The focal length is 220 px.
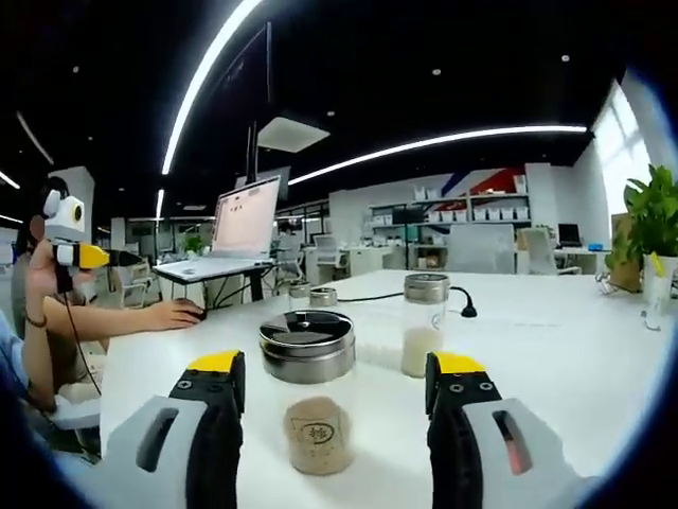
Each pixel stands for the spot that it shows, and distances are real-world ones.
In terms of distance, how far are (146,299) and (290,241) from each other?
6.880ft

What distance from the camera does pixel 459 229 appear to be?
4.339ft

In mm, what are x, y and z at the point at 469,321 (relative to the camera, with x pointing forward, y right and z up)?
(377, 267, -137)

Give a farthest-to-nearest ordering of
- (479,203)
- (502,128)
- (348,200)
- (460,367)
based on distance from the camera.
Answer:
(348,200) > (479,203) > (502,128) > (460,367)

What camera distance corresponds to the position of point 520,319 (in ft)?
1.082

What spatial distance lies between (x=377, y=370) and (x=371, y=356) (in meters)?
0.040

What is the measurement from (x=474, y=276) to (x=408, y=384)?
79.8 cm

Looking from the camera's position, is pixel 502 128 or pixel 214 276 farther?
pixel 502 128

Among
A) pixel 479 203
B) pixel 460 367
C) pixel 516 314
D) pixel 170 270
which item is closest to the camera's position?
pixel 460 367

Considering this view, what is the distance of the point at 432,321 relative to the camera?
22.8cm

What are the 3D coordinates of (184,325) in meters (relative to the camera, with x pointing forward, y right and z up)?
(0.380, -0.323, -0.152)

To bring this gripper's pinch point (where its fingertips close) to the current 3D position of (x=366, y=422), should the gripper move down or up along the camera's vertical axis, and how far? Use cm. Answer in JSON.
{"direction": "down", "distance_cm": 10.4}

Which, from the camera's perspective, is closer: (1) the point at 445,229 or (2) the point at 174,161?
(2) the point at 174,161

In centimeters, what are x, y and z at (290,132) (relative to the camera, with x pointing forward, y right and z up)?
(283.9, -66.1, 175.0)

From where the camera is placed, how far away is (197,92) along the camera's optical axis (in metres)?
1.516

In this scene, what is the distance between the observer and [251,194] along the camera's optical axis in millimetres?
662

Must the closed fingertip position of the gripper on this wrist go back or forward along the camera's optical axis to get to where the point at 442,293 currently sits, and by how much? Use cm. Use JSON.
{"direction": "forward", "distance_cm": 9.8}

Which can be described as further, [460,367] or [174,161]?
[174,161]

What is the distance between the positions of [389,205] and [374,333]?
5219 mm

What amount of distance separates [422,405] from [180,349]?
37.0 cm

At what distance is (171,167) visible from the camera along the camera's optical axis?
3.254 meters

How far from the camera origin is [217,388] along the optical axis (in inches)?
2.56

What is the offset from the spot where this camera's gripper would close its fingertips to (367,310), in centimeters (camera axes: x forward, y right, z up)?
(40.2, 6.2, -8.2)

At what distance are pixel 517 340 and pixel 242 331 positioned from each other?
503 mm

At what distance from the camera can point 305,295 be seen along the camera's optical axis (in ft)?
1.335

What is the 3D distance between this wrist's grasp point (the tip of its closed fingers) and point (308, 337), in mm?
35

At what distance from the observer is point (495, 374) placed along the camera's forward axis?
0.641 ft
